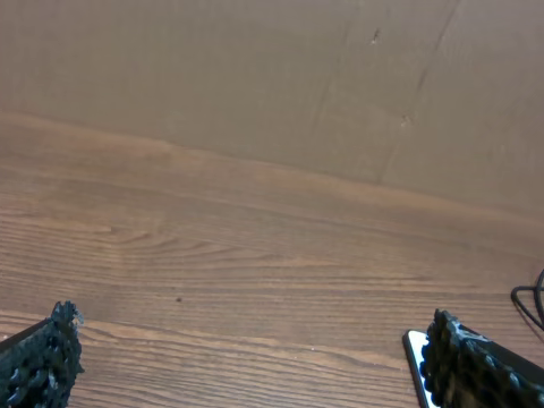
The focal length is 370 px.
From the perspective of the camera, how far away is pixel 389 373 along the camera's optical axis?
0.313 meters

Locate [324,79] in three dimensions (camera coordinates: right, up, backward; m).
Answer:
(0.082, 0.196, -0.585)

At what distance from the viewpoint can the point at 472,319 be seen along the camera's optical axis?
0.406m

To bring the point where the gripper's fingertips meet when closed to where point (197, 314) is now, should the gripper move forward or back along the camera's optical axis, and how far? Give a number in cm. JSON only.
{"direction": "forward", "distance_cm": 21.7}

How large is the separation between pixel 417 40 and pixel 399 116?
118 millimetres

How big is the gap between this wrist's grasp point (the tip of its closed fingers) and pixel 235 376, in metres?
0.202

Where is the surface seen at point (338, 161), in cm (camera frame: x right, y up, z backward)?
(11.6, 7.5, -65.7)

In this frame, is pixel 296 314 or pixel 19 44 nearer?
pixel 296 314

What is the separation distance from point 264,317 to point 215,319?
0.146ft

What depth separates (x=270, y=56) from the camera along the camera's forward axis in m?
0.559

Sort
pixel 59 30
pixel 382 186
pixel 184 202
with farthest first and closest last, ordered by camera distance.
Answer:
pixel 382 186 → pixel 59 30 → pixel 184 202

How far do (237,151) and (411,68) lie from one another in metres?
0.309

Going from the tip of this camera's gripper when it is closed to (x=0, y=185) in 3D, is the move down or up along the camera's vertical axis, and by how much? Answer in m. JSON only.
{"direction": "up", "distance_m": 0.054}

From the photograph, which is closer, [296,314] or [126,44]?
[296,314]

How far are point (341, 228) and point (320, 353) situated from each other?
219 mm

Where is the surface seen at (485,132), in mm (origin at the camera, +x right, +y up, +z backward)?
(373, 126, -655)

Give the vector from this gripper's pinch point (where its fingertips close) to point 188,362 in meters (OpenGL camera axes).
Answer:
(-0.057, -0.084, -0.176)

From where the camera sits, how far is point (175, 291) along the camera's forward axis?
327 millimetres

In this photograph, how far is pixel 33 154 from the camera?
1.522 ft

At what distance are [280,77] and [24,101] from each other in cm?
40.0

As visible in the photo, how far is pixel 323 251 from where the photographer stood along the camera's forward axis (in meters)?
0.445

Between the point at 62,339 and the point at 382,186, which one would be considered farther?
the point at 382,186

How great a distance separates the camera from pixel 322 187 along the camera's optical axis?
600 millimetres

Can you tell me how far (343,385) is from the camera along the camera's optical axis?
0.291 metres

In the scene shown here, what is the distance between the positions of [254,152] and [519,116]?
1.513 ft

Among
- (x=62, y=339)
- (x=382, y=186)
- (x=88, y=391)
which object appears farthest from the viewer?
(x=382, y=186)

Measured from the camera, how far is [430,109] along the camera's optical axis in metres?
0.626
